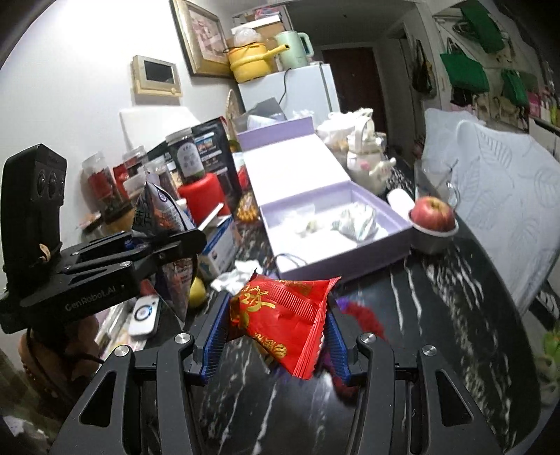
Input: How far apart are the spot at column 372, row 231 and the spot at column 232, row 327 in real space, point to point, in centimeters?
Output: ~33.9 centimeters
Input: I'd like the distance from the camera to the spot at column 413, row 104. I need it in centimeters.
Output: ~206.9 centimeters
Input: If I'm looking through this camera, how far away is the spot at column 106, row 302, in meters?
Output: ~0.080 meters
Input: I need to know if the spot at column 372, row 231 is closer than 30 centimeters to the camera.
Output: No
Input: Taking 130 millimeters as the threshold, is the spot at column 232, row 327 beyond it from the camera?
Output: No
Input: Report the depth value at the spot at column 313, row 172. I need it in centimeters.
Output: ~49.1 centimeters
